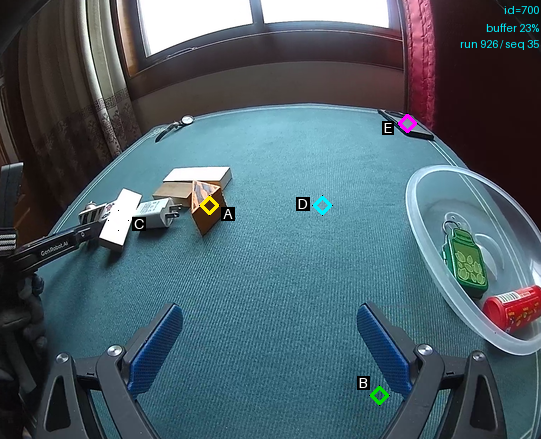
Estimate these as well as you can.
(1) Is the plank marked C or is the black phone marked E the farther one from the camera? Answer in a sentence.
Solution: Checking the plank marked C against the black phone marked E, the farther from the camera turns out to be the black phone.
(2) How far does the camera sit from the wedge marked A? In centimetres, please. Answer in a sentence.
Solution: The distance from the camera to the wedge marked A comes out to 19.8 cm.
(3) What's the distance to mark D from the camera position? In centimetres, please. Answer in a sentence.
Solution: Mark D sits 21.4 cm from the camera.
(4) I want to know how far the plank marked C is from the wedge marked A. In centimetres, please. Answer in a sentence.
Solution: Measured in 3D, the distance from the plank marked C to the wedge marked A is 11.9 cm.
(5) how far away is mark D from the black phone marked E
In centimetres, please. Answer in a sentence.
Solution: A straight line from the black phone marked E to mark D would be 35.8 cm long.
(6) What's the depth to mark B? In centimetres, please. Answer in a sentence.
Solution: Mark B sits 8.8 cm from the camera.
